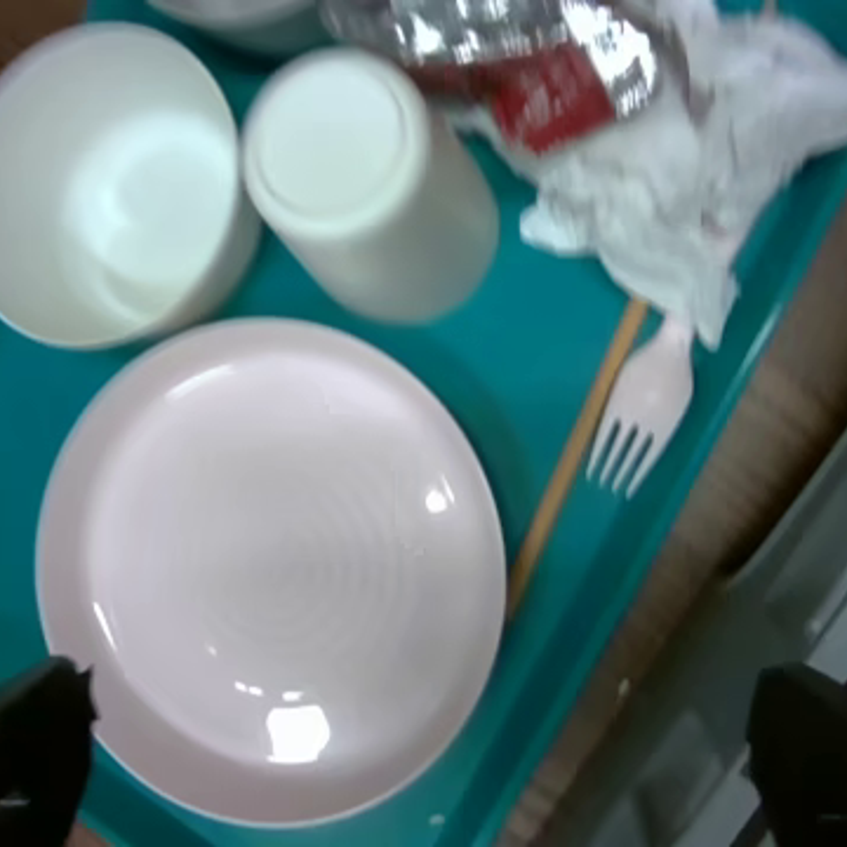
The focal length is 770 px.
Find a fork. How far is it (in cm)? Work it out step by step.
Pixel: (643, 412)
Endpoints: (606, 485), (688, 321)
Apparent size = sqrt((688 - 606)^2 + (485 - 321)^2) = 183 px
Physical size: about 6.4 cm
Distance from the camera = focal length * physical size / apparent size = 770 * 6.4 / 183 = 26.9 cm
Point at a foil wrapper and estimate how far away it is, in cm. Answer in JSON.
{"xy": [554, 59], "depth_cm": 23.0}
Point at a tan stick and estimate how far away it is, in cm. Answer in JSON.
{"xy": [638, 309], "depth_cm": 27.3}
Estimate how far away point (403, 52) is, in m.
0.252
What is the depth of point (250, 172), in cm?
22.0
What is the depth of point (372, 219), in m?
0.212
